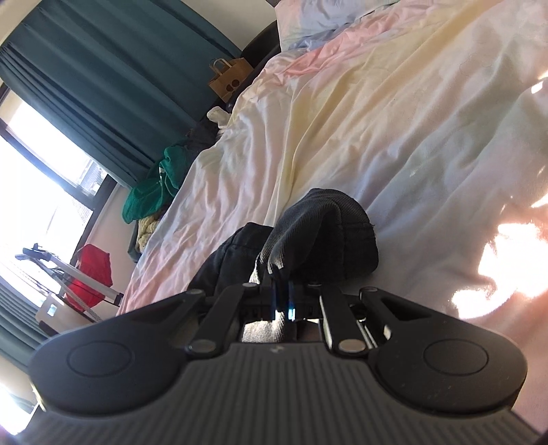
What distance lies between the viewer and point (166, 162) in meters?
1.184

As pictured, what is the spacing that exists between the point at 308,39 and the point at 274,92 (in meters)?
0.239

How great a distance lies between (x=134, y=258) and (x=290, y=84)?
1.319 meters

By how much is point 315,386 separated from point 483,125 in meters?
0.204

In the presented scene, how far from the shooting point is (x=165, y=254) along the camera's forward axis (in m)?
0.479

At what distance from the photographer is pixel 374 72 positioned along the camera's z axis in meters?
0.297

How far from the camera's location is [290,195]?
29.9 centimetres

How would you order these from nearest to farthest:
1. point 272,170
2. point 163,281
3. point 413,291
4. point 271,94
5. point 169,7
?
1. point 413,291
2. point 272,170
3. point 163,281
4. point 271,94
5. point 169,7

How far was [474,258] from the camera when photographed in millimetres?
110

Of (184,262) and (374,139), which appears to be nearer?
(374,139)

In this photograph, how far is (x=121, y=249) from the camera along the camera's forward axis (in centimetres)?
151.2

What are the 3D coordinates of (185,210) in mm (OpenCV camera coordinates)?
(-197, -6, 511)

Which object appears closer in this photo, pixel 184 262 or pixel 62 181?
pixel 184 262

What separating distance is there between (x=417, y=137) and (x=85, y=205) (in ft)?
6.369

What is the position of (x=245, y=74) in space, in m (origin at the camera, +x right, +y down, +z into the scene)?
(-0.208, -0.843, 1.377)

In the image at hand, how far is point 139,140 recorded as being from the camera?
1405 mm

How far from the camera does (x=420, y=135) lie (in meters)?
0.191

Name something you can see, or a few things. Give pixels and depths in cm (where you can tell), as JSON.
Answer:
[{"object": "paper bag", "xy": [229, 77], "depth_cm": 137.8}, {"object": "black cloth", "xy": [226, 260]}, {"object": "pastel duvet", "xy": [377, 120], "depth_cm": 24.5}, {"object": "metal stand", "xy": [80, 275], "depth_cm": 90.8}, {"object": "black trouser leg", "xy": [325, 236], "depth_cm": 12.7}]
